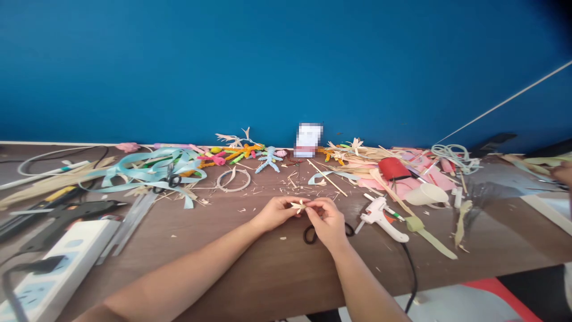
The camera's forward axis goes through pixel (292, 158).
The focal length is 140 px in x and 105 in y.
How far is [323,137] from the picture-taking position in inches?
19.52

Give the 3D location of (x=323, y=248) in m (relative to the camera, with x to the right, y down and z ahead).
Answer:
(0.062, 0.243, 0.294)

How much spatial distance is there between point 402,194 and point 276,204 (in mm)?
417

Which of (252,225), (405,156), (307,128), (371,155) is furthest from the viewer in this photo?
(405,156)

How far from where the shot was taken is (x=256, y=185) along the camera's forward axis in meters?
0.402

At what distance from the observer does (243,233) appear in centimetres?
26.4

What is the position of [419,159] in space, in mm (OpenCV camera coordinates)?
(504, 5, 576)

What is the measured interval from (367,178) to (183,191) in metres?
0.520

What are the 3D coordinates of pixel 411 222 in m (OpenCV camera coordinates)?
(0.306, 0.217, 0.373)

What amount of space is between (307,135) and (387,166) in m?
0.289

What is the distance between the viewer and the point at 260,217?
0.931ft

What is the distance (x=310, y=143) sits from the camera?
18.41 inches

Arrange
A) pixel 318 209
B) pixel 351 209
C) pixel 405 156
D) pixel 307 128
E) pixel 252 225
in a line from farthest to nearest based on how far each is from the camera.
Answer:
pixel 405 156 → pixel 307 128 → pixel 351 209 → pixel 318 209 → pixel 252 225

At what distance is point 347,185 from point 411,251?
23.9 cm

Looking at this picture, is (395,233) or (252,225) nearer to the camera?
(252,225)

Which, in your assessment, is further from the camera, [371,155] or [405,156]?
[405,156]

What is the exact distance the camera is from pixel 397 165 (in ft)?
1.492

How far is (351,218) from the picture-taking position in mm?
372

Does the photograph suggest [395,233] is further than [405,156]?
No

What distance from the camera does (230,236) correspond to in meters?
0.259

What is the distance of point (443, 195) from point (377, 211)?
196 millimetres

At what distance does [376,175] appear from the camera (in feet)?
1.552

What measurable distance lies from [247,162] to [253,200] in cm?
16.0
